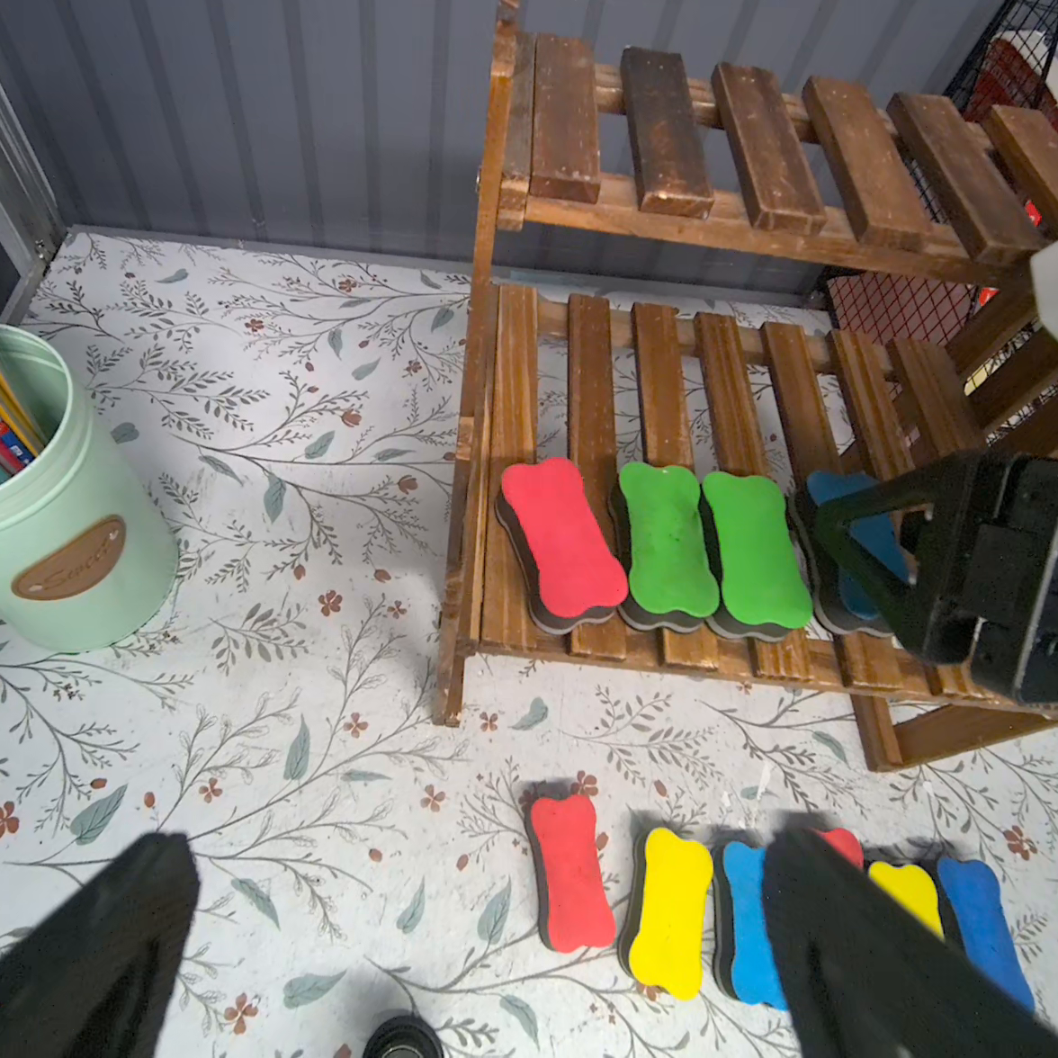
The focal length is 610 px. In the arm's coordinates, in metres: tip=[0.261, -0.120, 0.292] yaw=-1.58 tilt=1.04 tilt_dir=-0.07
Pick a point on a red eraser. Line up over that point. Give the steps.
Red eraser: at (560, 533)
Spot straight below the gripper: (419, 912)
Gap right in the image ≈ 0.050 m
Gap up in the image ≈ 0.123 m
Image right, in the arm's axes = (cos(yaw), sin(yaw)) = (cos(-1.58), sin(-1.58)) = (-0.009, -1.000)
Image up, in the arm's axes = (-sin(yaw), cos(yaw)) = (1.000, -0.009)
Move = gap right × image right + gap up × image up = 0.050 × (-0.009, -1.000) + 0.123 × (1.000, -0.009) = (0.123, -0.051) m
New position = tip + move = (0.261, -0.120) + (0.123, -0.051) = (0.384, -0.171) m
Distance to move = √(0.123² + (-0.051)²) = 0.133 m
Lined up before the move (within 0.02 m)? 0.133 ≥ 0.02, so no
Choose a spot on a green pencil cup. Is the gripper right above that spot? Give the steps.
Green pencil cup: at (0, 502)
Spot straight below the gripper: (419, 912)
Gap right in the image ≈ -0.191 m
Gap up in the image ≈ 0.137 m
Image right, in the arm's axes = (cos(yaw), sin(yaw)) = (cos(-1.58), sin(-1.58)) = (-0.009, -1.000)
Image up, in the arm's axes = (-sin(yaw), cos(yaw)) = (1.000, -0.009)
Move = gap right × image right + gap up × image up = -0.191 × (-0.009, -1.000) + 0.137 × (1.000, -0.009) = (0.139, 0.190) m
New position = tip + move = (0.261, -0.120) + (0.139, 0.190) = (0.400, 0.070) m
Distance to move = √(0.139² + 0.190²) = 0.235 m
Lined up (within 0.02 m)? 0.235 ≥ 0.02, so no
